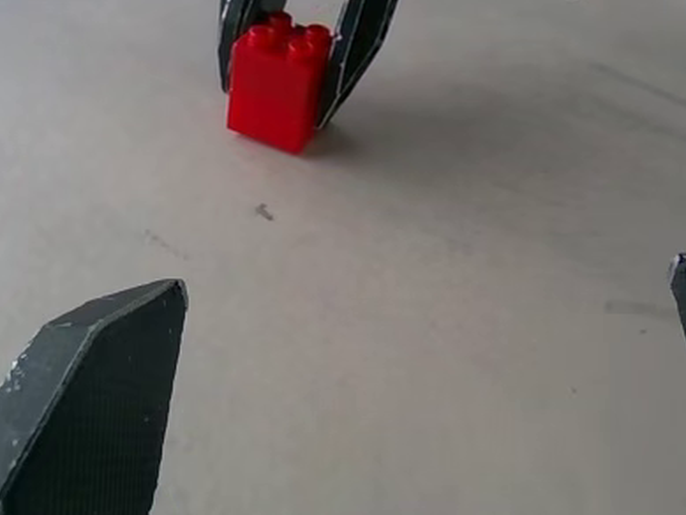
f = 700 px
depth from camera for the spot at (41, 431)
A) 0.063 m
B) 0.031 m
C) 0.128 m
A) 0.063 m

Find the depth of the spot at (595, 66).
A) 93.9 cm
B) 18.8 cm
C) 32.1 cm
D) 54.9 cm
C) 32.1 cm

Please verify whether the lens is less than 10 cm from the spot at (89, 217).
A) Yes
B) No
B) No

